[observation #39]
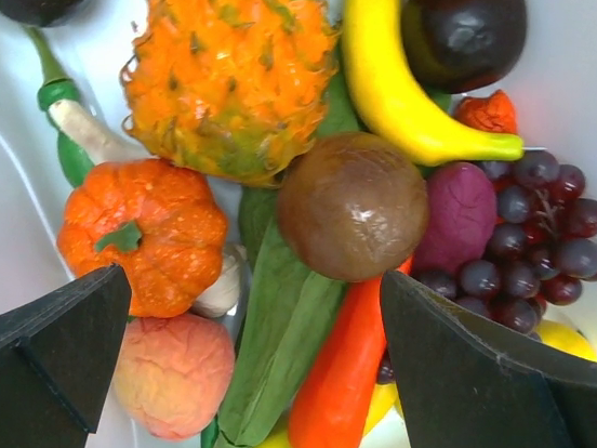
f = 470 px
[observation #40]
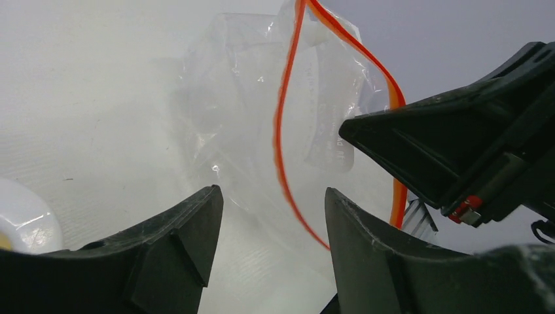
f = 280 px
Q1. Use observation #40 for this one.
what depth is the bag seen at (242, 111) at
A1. It's about 18.0 inches away.

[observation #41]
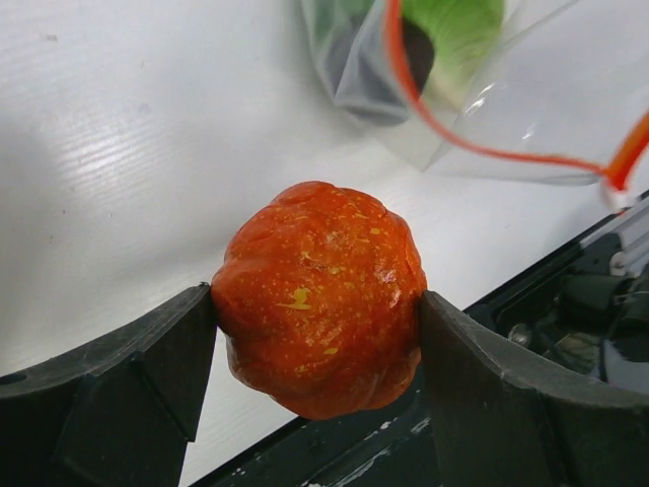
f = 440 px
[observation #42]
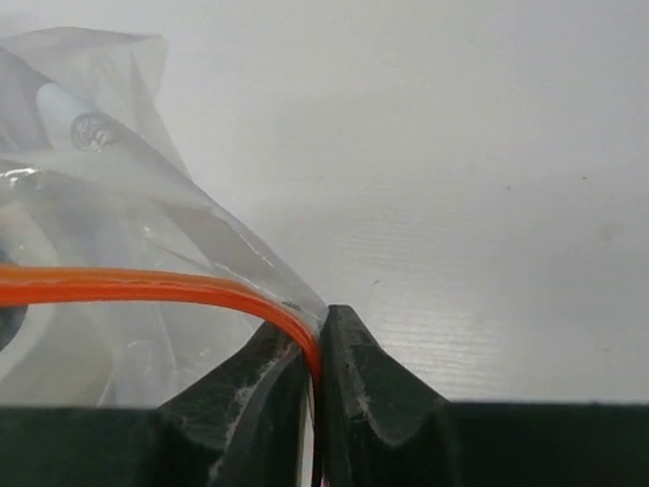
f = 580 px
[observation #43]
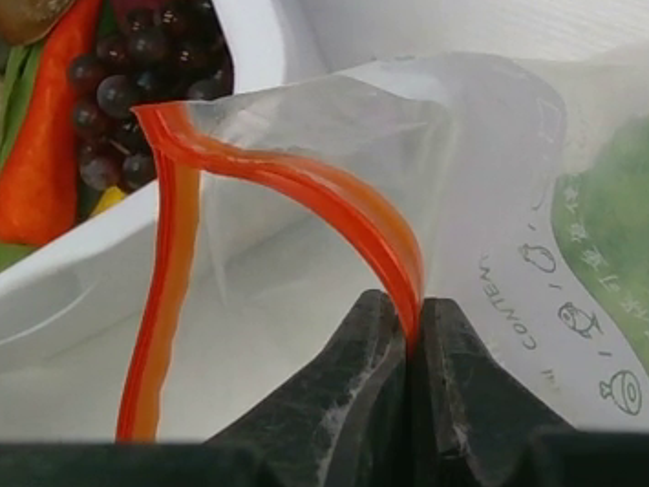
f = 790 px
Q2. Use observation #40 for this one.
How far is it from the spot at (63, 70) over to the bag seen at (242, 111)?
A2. Approximately 9.1 inches.

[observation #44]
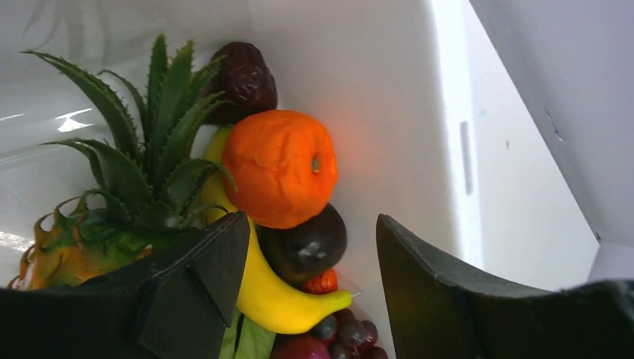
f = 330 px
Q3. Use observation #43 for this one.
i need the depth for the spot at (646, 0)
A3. It's roughly 14.1 inches from the lens.

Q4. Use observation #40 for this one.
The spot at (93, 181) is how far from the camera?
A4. It's about 11.7 inches away.

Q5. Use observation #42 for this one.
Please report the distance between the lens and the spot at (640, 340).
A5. Estimated at 14.2 inches.

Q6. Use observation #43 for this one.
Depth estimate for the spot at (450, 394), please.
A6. 3.7 inches, roughly.

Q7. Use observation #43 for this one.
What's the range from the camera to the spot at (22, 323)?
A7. About 13.8 inches from the camera.

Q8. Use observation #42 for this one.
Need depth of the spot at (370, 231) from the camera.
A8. The depth is 16.9 inches.

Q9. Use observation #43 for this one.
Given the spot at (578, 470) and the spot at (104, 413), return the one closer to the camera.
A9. The spot at (578, 470) is closer to the camera.

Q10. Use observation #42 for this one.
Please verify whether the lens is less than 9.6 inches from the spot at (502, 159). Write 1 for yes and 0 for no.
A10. 0

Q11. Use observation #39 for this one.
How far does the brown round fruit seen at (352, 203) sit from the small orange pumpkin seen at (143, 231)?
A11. 3.8 inches

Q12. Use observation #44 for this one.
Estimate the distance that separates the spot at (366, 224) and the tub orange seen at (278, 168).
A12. 3.3 inches or so.

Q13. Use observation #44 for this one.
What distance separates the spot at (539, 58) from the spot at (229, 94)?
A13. It comes to 17.9 inches.

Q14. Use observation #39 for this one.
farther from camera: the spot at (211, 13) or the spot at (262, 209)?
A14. That's the spot at (262, 209).

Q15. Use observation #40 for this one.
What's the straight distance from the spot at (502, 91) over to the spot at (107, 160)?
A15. That's roughly 13.8 inches.

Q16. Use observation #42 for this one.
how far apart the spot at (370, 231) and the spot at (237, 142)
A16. roughly 5.6 inches

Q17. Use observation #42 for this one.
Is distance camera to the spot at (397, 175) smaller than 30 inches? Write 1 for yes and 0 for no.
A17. 1

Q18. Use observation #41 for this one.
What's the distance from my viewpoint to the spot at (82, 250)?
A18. Its depth is about 10.8 inches.

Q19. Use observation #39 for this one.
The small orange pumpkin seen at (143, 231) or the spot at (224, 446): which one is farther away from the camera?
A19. the spot at (224, 446)

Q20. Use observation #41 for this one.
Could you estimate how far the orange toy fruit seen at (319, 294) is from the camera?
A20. The depth is 4.9 inches.

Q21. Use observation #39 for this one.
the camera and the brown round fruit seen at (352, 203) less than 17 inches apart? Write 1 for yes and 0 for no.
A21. 1

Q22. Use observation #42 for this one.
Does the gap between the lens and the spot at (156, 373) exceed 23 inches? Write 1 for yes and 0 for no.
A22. 0

